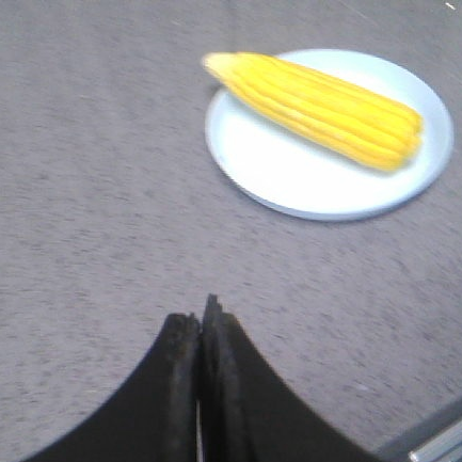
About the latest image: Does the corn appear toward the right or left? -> right
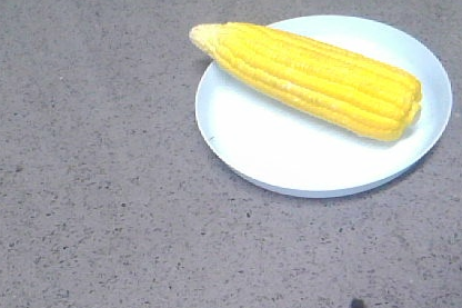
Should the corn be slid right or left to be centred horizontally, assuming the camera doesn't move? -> left
